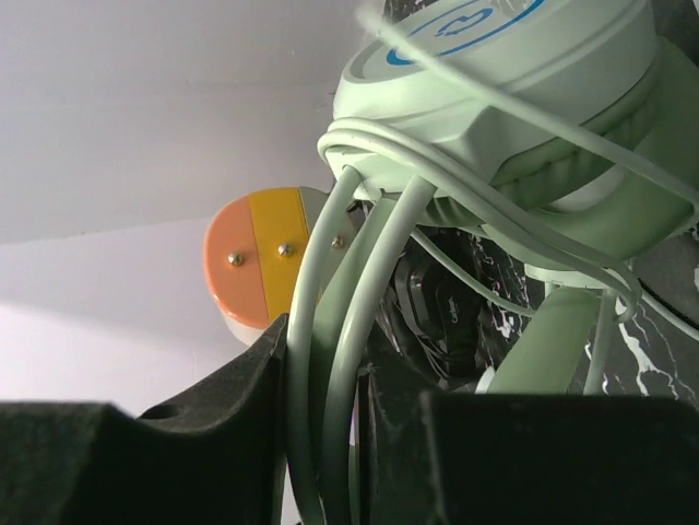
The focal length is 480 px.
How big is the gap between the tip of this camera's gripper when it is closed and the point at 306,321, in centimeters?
3.5

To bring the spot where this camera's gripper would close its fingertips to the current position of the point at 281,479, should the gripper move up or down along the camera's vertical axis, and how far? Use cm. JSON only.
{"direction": "down", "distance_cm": 3.3}

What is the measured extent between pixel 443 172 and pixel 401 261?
0.298m

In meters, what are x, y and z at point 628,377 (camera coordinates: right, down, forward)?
(0.157, 0.065, 0.264)

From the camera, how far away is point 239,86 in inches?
26.51

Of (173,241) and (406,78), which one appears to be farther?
(173,241)

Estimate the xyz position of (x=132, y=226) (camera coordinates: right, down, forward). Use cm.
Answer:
(-46.0, -7.5, 100.0)

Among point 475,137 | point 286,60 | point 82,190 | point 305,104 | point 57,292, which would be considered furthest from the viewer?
point 57,292

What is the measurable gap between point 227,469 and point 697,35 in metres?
0.245

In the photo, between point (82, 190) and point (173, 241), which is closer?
point (82, 190)

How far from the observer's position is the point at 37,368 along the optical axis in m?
0.885

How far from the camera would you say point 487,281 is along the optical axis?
0.404 m

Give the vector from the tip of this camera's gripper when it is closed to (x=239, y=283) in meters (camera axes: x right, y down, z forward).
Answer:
(-0.151, 0.012, 0.536)

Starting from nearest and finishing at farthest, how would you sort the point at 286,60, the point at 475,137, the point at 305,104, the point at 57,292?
1. the point at 475,137
2. the point at 286,60
3. the point at 305,104
4. the point at 57,292

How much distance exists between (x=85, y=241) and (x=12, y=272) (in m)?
0.146

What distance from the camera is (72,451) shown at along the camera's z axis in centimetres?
3.6

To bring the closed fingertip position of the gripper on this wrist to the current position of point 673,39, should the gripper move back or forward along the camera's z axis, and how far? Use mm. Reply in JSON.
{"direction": "forward", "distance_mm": 60}

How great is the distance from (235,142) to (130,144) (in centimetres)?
16.5

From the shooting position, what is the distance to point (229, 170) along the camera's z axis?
882 mm

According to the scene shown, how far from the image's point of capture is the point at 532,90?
0.379 ft

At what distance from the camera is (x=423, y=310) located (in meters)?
0.396

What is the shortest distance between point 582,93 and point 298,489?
0.117 metres

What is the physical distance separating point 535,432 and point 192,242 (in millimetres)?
1035

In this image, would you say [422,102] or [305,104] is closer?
[422,102]

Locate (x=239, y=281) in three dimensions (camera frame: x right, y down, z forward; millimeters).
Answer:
(-159, 28, 686)

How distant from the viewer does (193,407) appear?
0.079 meters

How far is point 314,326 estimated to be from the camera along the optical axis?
4.62 inches
